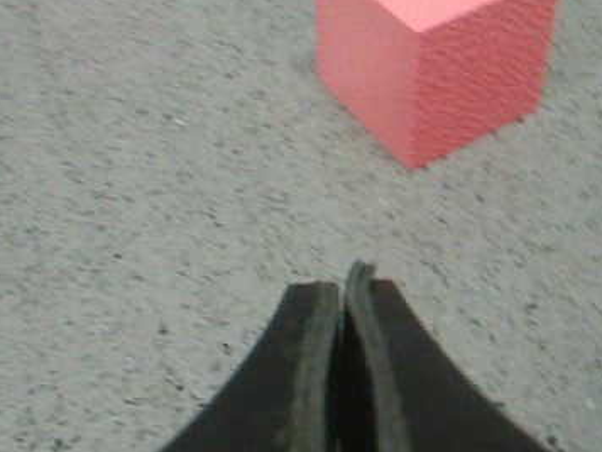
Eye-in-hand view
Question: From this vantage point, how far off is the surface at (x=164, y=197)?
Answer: approx. 0.285 metres

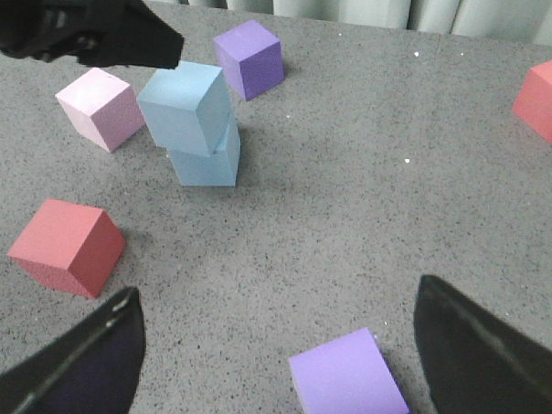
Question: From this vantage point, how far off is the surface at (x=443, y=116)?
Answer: approx. 0.520 metres

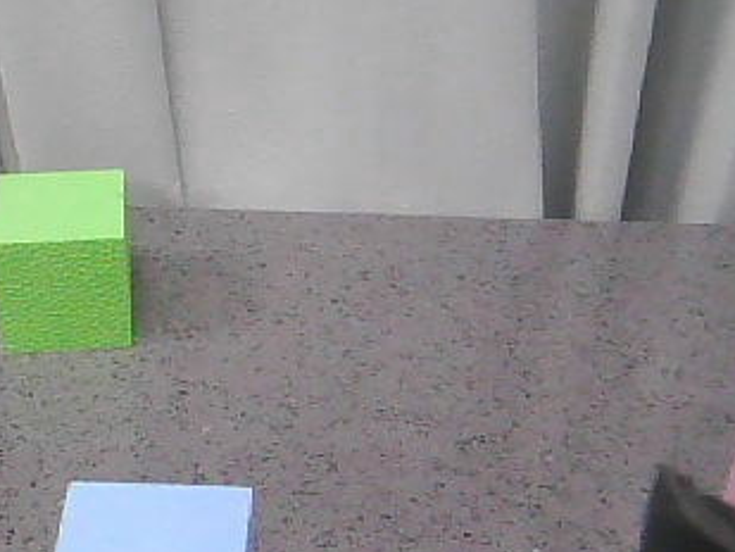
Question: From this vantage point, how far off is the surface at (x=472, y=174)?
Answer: approx. 0.637 metres

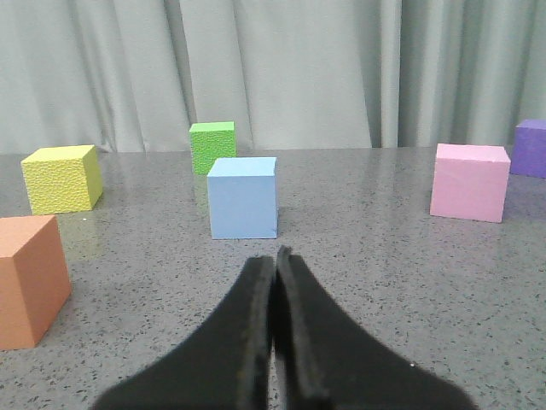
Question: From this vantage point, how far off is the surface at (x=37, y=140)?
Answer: approx. 0.731 metres

